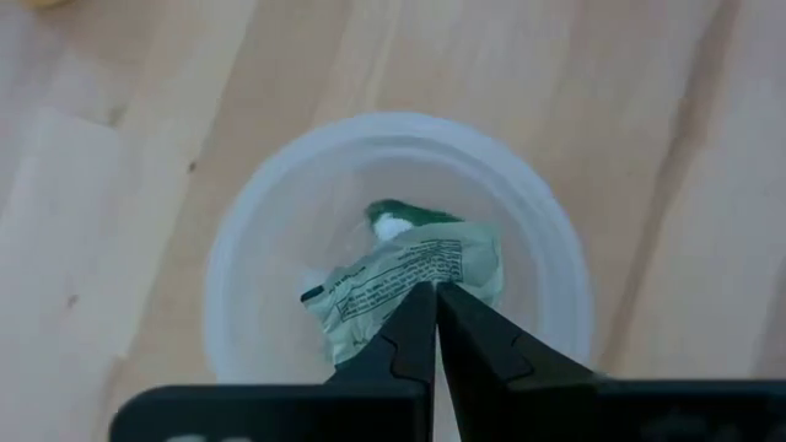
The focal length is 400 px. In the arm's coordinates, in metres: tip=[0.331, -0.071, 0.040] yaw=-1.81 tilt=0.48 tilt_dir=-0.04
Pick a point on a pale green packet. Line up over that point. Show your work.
Pale green packet: at (446, 252)
Going straight down, the gripper lands at: (435, 287)
Offset right in the picture ~ 0.004 m
Offset up in the picture ~ 0.011 m
Picture right, in the arm's axes = (cos(yaw), sin(yaw)) = (cos(-1.81), sin(-1.81)) = (-0.237, -0.972)
Picture up, in the arm's axes = (-sin(yaw), cos(yaw)) = (0.972, -0.237)
Move = offset right * picture right + offset up * picture up = 0.004 * (-0.237, -0.972) + 0.011 * (0.972, -0.237) = (0.010, -0.006) m
Goal = tip + move = (0.331, -0.071) + (0.010, -0.006) = (0.341, -0.077) m
Distance to move = sqrt(0.010**2 + (-0.006)**2) = 0.012 m
Already lined up (within 0.02 m)? 0.012 < 0.02, so yes
